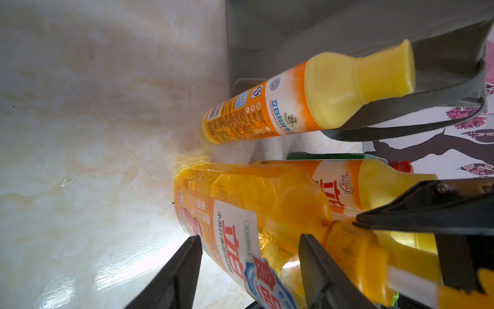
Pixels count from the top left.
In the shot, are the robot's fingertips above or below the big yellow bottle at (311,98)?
below
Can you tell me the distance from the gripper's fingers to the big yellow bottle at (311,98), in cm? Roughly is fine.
10
